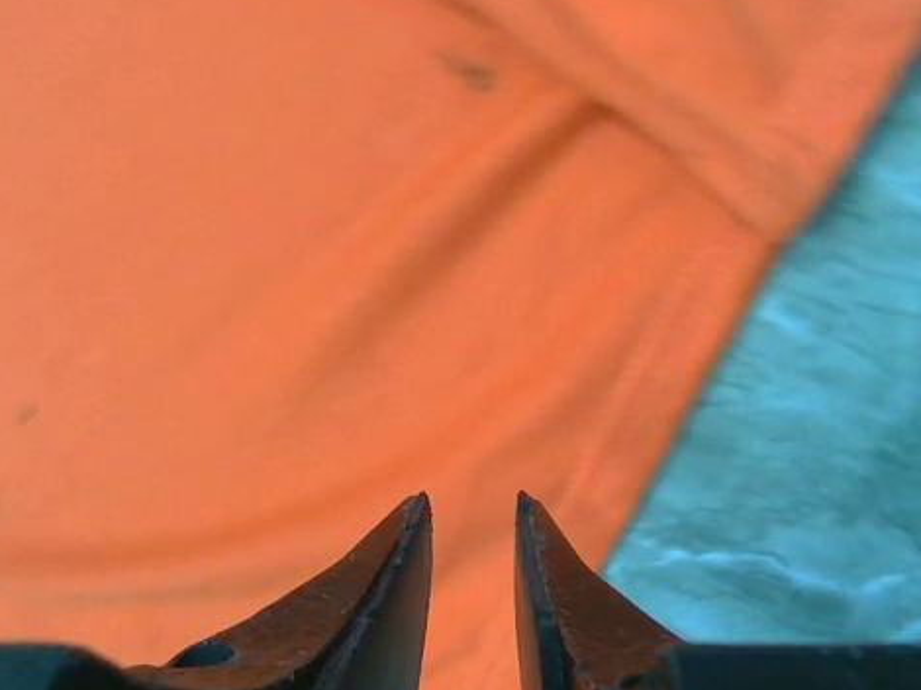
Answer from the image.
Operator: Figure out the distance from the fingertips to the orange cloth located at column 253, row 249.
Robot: Distance from the fingertips to the orange cloth located at column 253, row 249: 11.9 cm.
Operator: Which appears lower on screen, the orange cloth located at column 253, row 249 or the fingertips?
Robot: The fingertips are lower in the photo.
